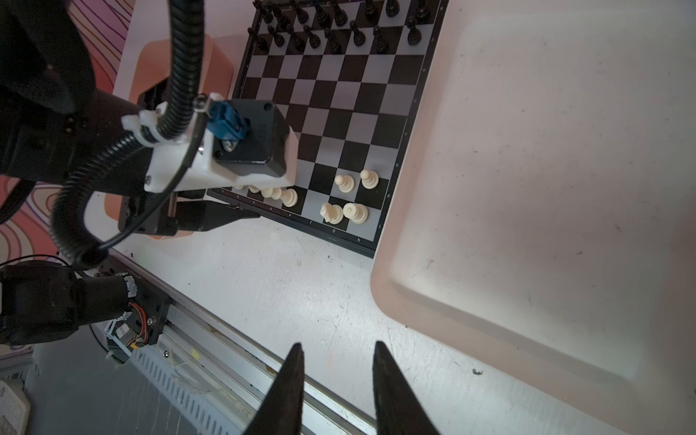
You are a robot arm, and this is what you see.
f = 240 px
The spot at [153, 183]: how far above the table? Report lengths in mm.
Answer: 155 mm
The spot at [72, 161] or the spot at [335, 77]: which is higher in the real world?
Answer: the spot at [72, 161]
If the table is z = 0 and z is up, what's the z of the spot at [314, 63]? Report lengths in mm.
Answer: 24 mm
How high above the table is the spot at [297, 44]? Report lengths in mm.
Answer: 28 mm
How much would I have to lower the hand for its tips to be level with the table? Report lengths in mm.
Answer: 149 mm
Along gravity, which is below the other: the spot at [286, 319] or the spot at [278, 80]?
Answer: the spot at [286, 319]
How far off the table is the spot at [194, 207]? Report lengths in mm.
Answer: 124 mm
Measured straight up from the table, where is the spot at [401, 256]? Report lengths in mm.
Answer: 0 mm
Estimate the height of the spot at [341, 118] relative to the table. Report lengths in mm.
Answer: 23 mm
